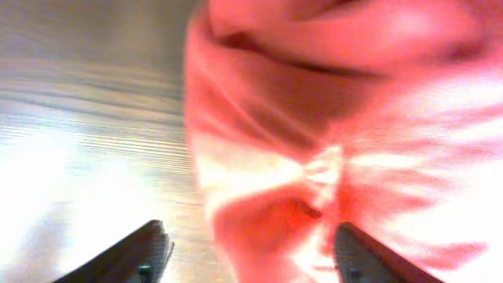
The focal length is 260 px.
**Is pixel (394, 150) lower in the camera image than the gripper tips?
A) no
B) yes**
A) no

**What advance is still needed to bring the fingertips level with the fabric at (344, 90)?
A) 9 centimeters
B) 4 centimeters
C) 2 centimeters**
A) 9 centimeters

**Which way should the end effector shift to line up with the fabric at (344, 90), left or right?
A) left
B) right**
B) right

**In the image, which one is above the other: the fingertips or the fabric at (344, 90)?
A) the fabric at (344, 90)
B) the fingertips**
A) the fabric at (344, 90)

